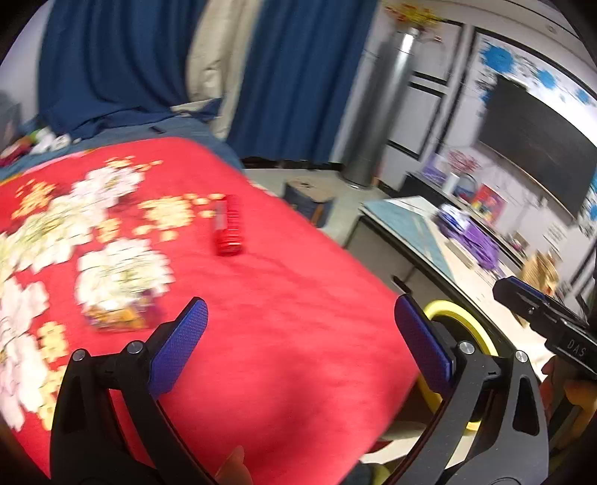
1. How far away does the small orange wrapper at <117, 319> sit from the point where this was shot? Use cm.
13.3 centimeters
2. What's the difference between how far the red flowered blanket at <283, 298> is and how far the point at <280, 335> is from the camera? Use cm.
3.8 centimeters
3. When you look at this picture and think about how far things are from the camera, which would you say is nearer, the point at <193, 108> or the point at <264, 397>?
The point at <264, 397>
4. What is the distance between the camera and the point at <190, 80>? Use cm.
111.4 centimeters
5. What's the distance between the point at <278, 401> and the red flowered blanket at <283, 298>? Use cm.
10.8 centimeters
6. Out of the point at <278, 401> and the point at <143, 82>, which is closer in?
The point at <278, 401>
